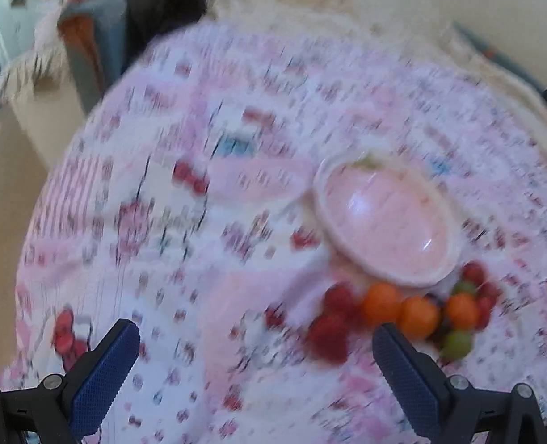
Input: Point column 119, row 122 or point column 410, row 407, farther from camera? Answer in a sentence.
Output: Of point column 119, row 122 and point column 410, row 407, the camera is farther from point column 119, row 122.
Input: Please report the distance between the lens and point column 392, row 164. Give it in cm. Answer in a sentence.
Output: Seen from the camera, point column 392, row 164 lies at a depth of 35.8 centimeters.
Input: how far apart point column 54, row 232 and point column 392, row 164
Give it in cm. Answer in a sentence.
Output: Between point column 54, row 232 and point column 392, row 164, the distance is 42.6 centimeters.
